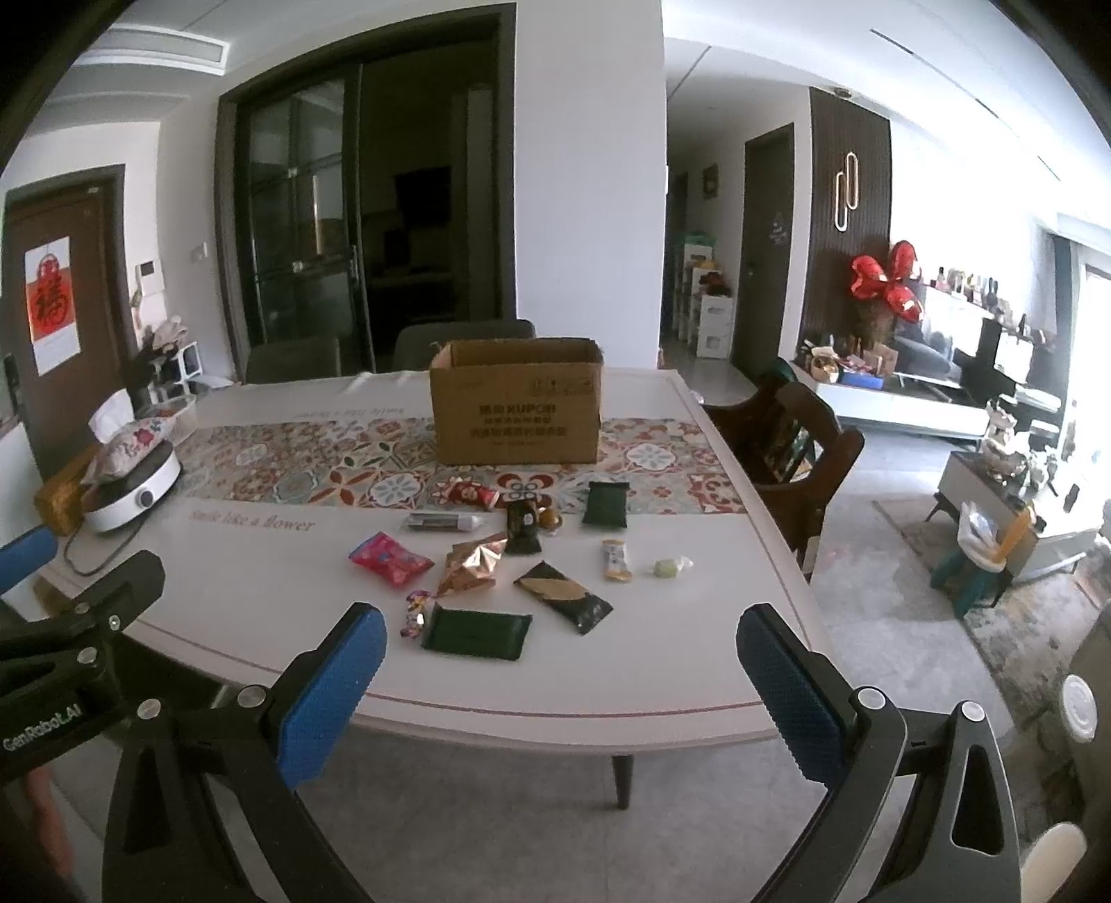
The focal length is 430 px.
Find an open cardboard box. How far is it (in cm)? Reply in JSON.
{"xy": [514, 401], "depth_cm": 55.8}
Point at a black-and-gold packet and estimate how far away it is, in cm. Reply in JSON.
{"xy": [564, 595], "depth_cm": 39.0}
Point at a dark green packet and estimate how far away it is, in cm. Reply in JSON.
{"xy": [478, 631], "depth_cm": 35.6}
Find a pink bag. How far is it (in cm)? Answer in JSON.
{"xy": [391, 559], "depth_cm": 41.4}
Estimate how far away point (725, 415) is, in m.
0.895
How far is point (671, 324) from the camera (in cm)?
425.2
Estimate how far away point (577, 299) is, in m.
1.622
